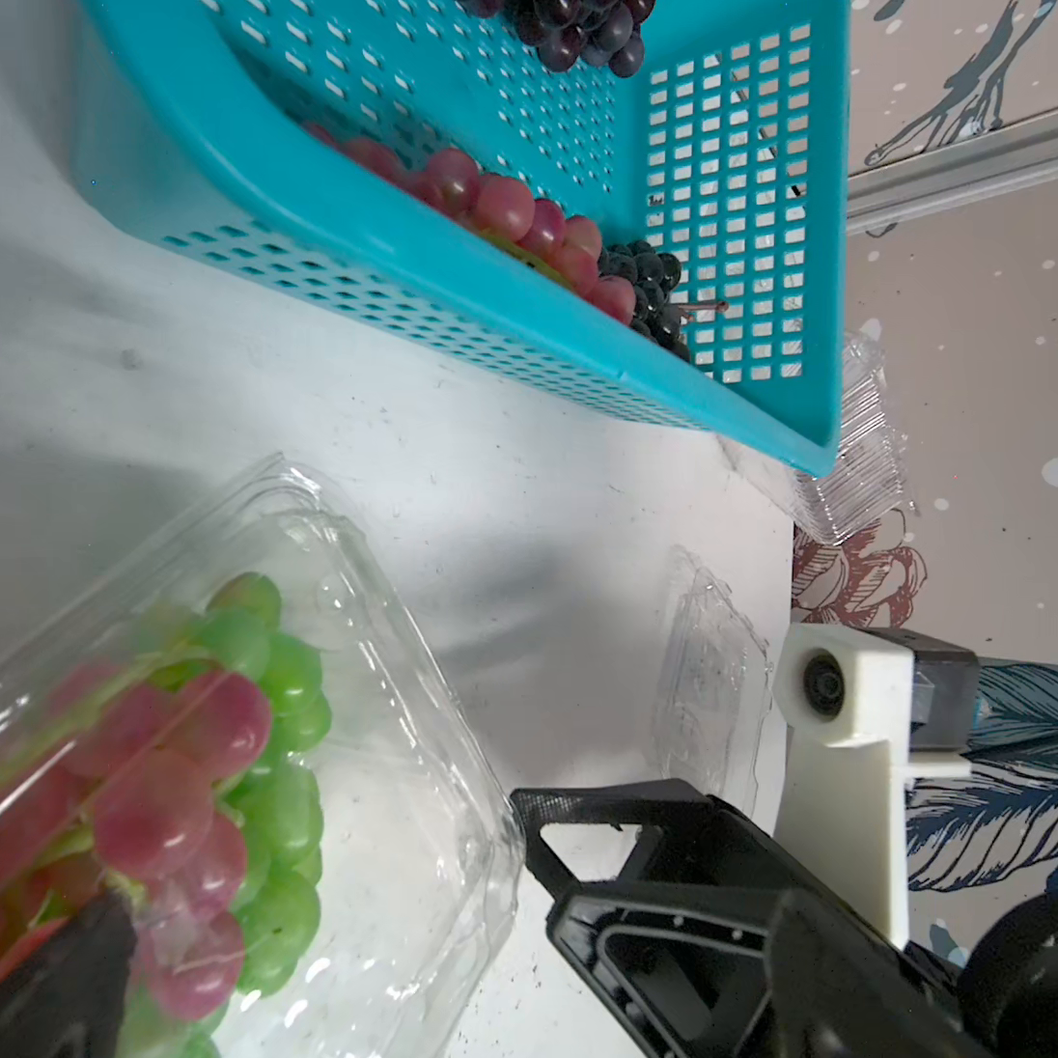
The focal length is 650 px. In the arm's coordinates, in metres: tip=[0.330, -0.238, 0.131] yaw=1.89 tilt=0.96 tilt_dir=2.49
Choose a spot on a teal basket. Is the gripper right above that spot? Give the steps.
Teal basket: at (702, 151)
Going straight down, the gripper lands at: (109, 766)
Gap right in the picture ≈ 0.282 m
Gap up in the picture ≈ 0.255 m
Picture right, in the arm's axes = (cos(yaw), sin(yaw)) = (cos(1.89), sin(1.89)) = (-0.314, 0.949)
Picture up, in the arm's axes = (-sin(yaw), cos(yaw)) = (-0.949, -0.314)
Move = gap right × picture right + gap up × picture up = 0.282 × (-0.314, 0.949) + 0.255 × (-0.949, -0.314) = (-0.331, 0.188) m
New position = tip + move = (0.330, -0.238) + (-0.331, 0.188) = (-0.001, -0.050) m
Distance to move = √((-0.331)² + 0.188²) = 0.381 m
Lined up (within 0.02 m)? 0.381 ≥ 0.02, so no
